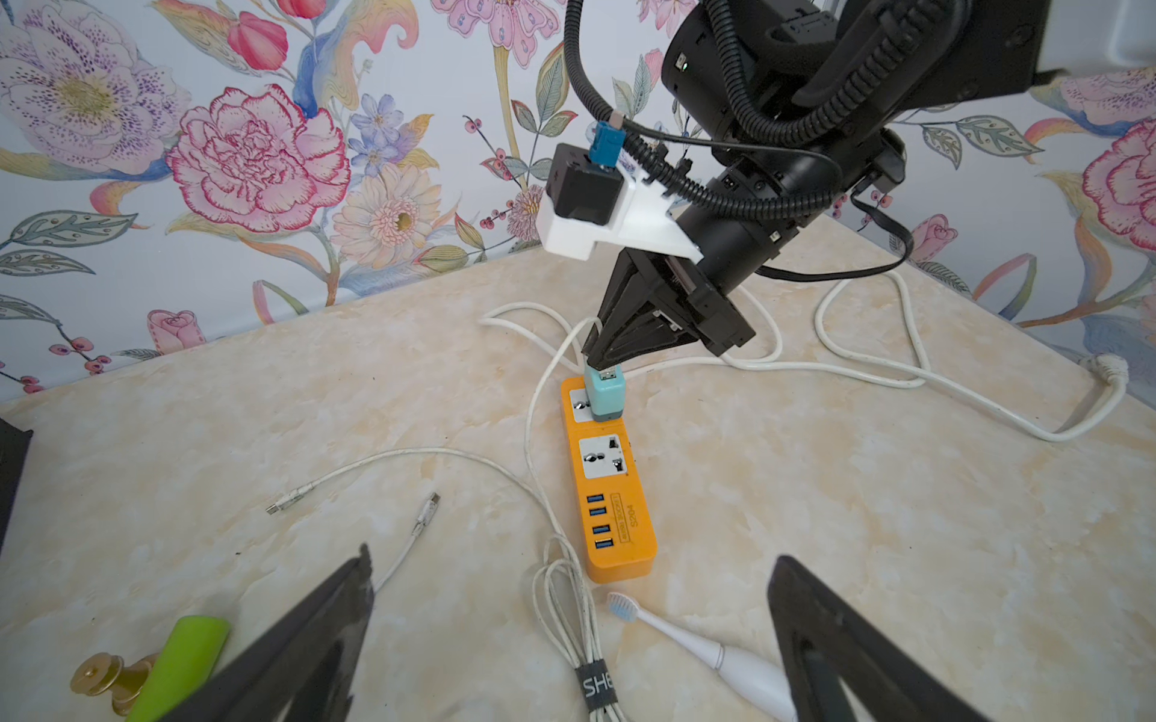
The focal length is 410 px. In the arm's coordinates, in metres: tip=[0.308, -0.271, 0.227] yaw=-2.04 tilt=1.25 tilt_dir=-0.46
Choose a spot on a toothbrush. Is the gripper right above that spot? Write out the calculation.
Toothbrush: at (707, 650)
Spot straight below the gripper: (573, 703)
Gap right in the image ≈ 0.086 m
Gap up in the image ≈ 0.025 m
Image right, in the arm's axes = (cos(yaw), sin(yaw)) = (cos(-2.04), sin(-2.04)) = (-0.452, -0.892)
Image up, in the arm's axes = (-sin(yaw), cos(yaw)) = (0.892, -0.452)
Move = gap right * image right + gap up * image up = 0.086 * (-0.452, -0.892) + 0.025 * (0.892, -0.452) = (-0.017, -0.088) m
New position = tip + move = (0.308, -0.271) + (-0.017, -0.088) = (0.291, -0.359) m
Length of the move = sqrt((-0.017)^2 + (-0.088)^2) = 0.090 m
Lined up (within 0.02 m)? 0.090 >= 0.02, so no
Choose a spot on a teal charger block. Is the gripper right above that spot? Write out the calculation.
Teal charger block: at (602, 396)
Spot straight below the gripper: (573, 703)
Gap right in the image ≈ 0.023 m
Gap up in the image ≈ 0.171 m
Image right, in the arm's axes = (cos(yaw), sin(yaw)) = (cos(-2.04), sin(-2.04)) = (-0.452, -0.892)
Image up, in the arm's axes = (-sin(yaw), cos(yaw)) = (0.892, -0.452)
Move = gap right * image right + gap up * image up = 0.023 * (-0.452, -0.892) + 0.171 * (0.892, -0.452) = (0.142, -0.098) m
New position = tip + move = (0.308, -0.271) + (0.142, -0.098) = (0.450, -0.369) m
Length of the move = sqrt(0.142^2 + (-0.098)^2) = 0.173 m
Lined up (within 0.02 m)? 0.173 >= 0.02, so no
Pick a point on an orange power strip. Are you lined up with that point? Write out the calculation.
Orange power strip: at (615, 500)
Spot straight below the gripper: (573, 703)
Gap right in the image ≈ 0.031 m
Gap up in the image ≈ 0.107 m
Image right, in the arm's axes = (cos(yaw), sin(yaw)) = (cos(-2.04), sin(-2.04)) = (-0.452, -0.892)
Image up, in the arm's axes = (-sin(yaw), cos(yaw)) = (0.892, -0.452)
Move = gap right * image right + gap up * image up = 0.031 * (-0.452, -0.892) + 0.107 * (0.892, -0.452) = (0.081, -0.076) m
New position = tip + move = (0.308, -0.271) + (0.081, -0.076) = (0.389, -0.347) m
Length of the move = sqrt(0.081^2 + (-0.076)^2) = 0.111 m
Lined up (within 0.02 m)? 0.111 >= 0.02, so no
